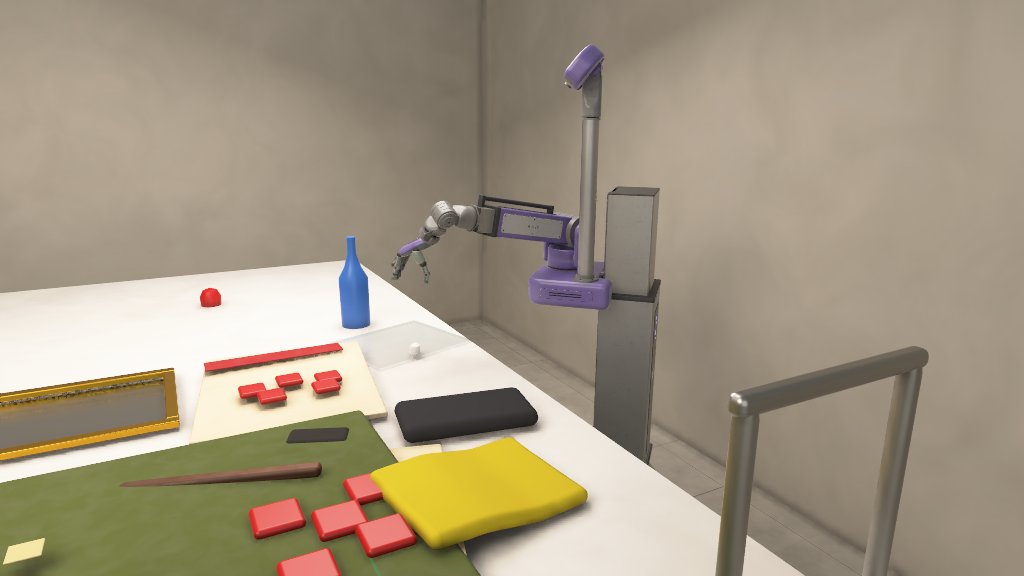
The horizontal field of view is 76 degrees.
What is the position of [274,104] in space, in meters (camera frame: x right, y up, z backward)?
(-1.424, 1.100, -3.947)

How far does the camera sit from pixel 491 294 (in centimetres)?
479.0

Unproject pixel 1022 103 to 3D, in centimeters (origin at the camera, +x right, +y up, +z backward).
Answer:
(136.5, 49.3, -176.0)

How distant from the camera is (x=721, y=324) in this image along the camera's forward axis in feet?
9.243

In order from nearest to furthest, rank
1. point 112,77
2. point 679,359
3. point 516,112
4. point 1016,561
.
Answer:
point 1016,561 → point 679,359 → point 112,77 → point 516,112

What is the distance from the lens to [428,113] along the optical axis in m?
4.410

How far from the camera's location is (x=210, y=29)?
370.1 cm

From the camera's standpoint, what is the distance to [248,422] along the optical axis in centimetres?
162.0

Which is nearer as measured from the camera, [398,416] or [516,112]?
[398,416]

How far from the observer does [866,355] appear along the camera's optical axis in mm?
2241

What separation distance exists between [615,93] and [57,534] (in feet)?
9.359

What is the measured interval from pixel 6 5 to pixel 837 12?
3777 mm

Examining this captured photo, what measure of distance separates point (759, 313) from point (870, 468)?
0.678 m

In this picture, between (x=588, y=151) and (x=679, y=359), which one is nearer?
(x=588, y=151)

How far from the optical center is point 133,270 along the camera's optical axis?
379.2 cm

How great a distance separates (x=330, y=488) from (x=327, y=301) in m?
1.518

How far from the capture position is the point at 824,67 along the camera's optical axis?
2256 mm

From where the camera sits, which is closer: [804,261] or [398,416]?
[398,416]

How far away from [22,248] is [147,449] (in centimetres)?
273.4

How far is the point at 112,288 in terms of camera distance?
2908 millimetres

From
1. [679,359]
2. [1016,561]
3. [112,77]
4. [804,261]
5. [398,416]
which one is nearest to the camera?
[398,416]

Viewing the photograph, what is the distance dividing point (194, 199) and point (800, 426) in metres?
3.417

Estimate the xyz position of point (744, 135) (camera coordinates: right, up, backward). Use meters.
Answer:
(0.915, 0.600, -2.592)
